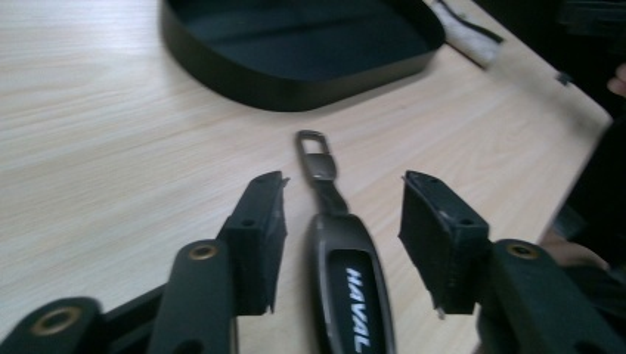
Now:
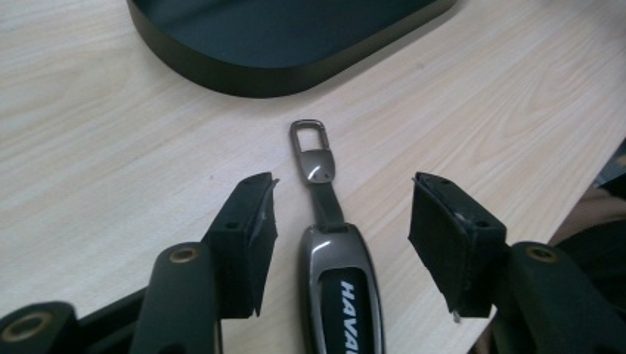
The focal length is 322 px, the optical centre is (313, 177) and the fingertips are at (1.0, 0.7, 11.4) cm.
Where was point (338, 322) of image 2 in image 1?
[346, 306]
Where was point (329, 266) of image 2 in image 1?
[337, 246]
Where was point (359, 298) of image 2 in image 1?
[366, 283]
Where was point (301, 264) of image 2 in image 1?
[310, 246]
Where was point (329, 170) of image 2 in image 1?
[332, 170]
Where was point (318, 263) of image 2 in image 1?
[326, 242]
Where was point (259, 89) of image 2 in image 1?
[268, 100]
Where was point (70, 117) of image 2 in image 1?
[91, 100]
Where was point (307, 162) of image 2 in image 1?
[312, 162]
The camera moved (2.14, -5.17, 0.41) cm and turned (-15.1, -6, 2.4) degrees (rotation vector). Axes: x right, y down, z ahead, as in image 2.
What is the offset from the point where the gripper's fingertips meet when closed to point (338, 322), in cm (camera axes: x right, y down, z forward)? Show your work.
In image 1: (346, 306)
Lens distortion: small
With the camera's turn undone = (346, 306) rotated by (15.1, 6, -2.4) degrees = (381, 214)
Shift in y = 214 - 322 = -108 px
Pixels from centre = 214 - 177 = 37 px
Depth = (focal length * move down - pixels from centre * move ahead) / shift = (322 * (-5.17) - 37 * 0.41) / (-108) = (-1664.74 - 15.17) / (-108) = -1679.91 / (-108) = 15.6 cm
Right of the camera = (x - centre x) * depth / focal length = (338 - 313) * 15.6 / 322 = 1.2 cm
Down from the camera = (y - centre y) * depth / focal length = (322 - 177) * 15.6 / 322 = 7.0 cm
Offset = (right, down, depth) - fingertips = (1.2, 7.0, 15.6) - (1.0, 0.7, 11.4) = (0.2, 6.3, 4.2) cm
Would the fingertips close on that exact spot? no
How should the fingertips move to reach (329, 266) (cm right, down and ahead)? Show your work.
In image 1: (337, 246)
Lens distortion: small
With the camera's turn undone = (337, 246) rotated by (15.1, 6, -2.4) degrees = (372, 159)
Shift in y = 159 - 266 = -107 px
Pixels from centre = 159 - 177 = -18 px
Depth = (focal length * move down - pixels from centre * move ahead) / shift = (322 * (-5.17) - (-18) * 0.41) / (-107) = (-1664.74 - (-7.38)) / (-107) = -1657.36 / (-107) = 15.5 cm
Right of the camera = (x - centre x) * depth / focal length = (329 - 313) * 15.5 / 322 = 0.8 cm
Down from the camera = (y - centre y) * depth / focal length = (266 - 177) * 15.5 / 322 = 4.3 cm
Offset = (right, down, depth) - fingertips = (0.8, 4.3, 15.5) - (1.0, 0.7, 11.4) = (-0.2, 3.6, 4.1) cm
Would the fingertips close on that exact spot? no
